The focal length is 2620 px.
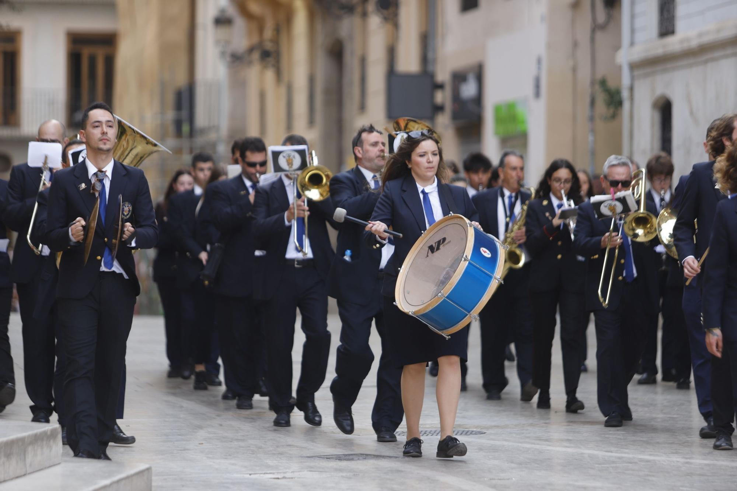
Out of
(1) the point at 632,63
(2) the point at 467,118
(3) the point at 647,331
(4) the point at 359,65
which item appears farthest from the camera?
(4) the point at 359,65

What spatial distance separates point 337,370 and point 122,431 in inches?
57.5

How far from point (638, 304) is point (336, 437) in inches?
118

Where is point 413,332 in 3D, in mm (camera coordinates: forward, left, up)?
(15203, -260, -507)

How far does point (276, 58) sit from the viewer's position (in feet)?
233

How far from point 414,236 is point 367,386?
318 inches

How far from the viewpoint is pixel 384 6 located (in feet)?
169

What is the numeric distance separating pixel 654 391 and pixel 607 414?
3.93m

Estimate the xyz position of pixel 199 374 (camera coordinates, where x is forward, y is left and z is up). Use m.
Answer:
(22.95, 1.48, -1.13)

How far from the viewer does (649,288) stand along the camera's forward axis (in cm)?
1923

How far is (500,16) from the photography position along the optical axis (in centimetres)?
4459

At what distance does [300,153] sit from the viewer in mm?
18672

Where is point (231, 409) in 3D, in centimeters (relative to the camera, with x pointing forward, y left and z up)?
(2014, 105, -126)

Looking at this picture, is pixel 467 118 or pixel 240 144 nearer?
pixel 240 144

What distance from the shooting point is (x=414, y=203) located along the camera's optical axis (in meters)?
15.4

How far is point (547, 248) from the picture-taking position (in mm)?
20750

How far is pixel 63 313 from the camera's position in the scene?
1450 centimetres

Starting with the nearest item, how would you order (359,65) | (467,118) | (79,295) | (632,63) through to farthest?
1. (79,295)
2. (632,63)
3. (467,118)
4. (359,65)

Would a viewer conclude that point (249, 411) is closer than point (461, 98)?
Yes

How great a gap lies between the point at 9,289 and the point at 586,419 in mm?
4302

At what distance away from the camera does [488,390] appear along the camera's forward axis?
21.6m

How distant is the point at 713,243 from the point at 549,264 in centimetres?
558

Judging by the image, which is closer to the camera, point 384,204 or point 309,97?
point 384,204
